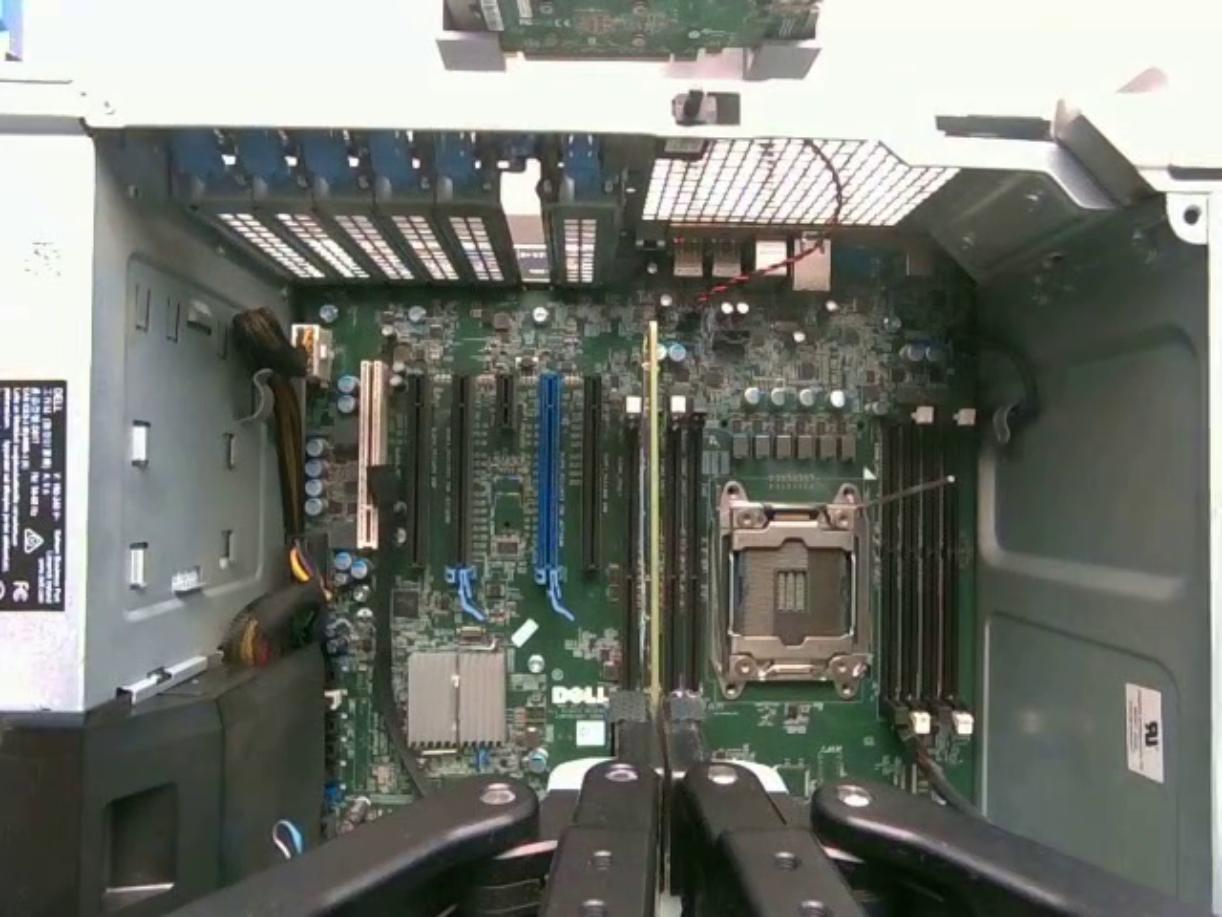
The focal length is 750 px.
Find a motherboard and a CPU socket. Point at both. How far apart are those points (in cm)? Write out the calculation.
Motherboard: pixel (545, 497), depth: about 34.7 cm
CPU socket: pixel (791, 597), depth: about 35.8 cm
Difference in the image plane: about 12.6 cm
Depth difference = 35.8 - 34.7 = 1.1 cm
Total distance = sqrt(difference in the image plane^2 + depth difference^2) = sqrt(12.6^2 + 1.1^2) = 12.6 cm
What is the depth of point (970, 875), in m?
0.086
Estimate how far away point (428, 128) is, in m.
0.209
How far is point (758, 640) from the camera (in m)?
0.354
